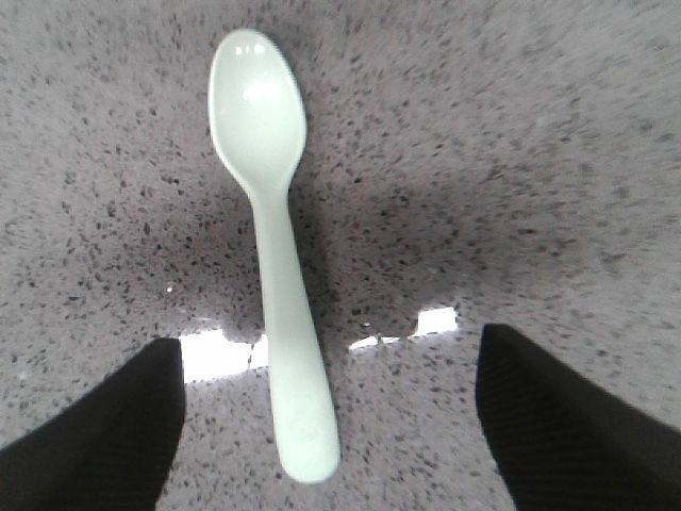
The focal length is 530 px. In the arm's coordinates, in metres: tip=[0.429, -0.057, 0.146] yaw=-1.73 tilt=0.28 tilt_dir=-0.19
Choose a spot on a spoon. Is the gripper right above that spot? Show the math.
Spoon: pixel (279, 266)
Spot straight below the gripper: (320, 291)
Offset right in the image ≈ -0.015 m
Offset up in the image ≈ 0.011 m
Image right, in the arm's axes = (cos(yaw), sin(yaw)) = (cos(-1.73), sin(-1.73)) = (-0.159, -0.987)
Image up, in the arm's axes = (-sin(yaw), cos(yaw)) = (0.987, -0.159)
Move = offset right × image right + offset up × image up = -0.015 × (-0.159, -0.987) + 0.011 × (0.987, -0.159) = (0.013, 0.013) m
Goal = tip + move = (0.429, -0.057) + (0.013, 0.013) = (0.442, -0.044) m
Length of the move = √(0.013² + 0.013²) = 0.018 m
Lined up (within 0.02 m)? 0.018 < 0.02, so yes
